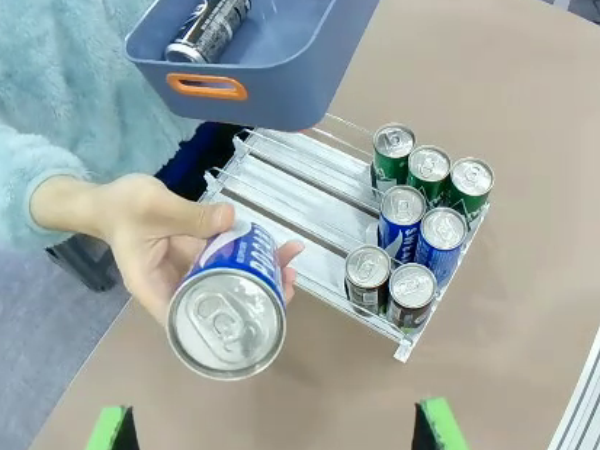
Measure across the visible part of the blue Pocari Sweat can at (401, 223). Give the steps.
True size ≈ 4.6 cm
Edges: (379, 219), (419, 227)
Size in pixels = √((419 - 379)² + (227 - 219)²) = 41 px
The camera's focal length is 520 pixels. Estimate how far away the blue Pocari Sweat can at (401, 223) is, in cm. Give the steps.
Depth = focal length · true size / size in pixels = 520 · 4.6 / 41 = 58.3 cm
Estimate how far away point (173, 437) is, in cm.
64.7
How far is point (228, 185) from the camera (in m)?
0.78
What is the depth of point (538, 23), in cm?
83.6
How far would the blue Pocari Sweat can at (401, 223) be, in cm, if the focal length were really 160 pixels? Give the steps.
Depth = focal length · true size / size in pixels = 160 · 4.6 / 41 = 18.0 cm
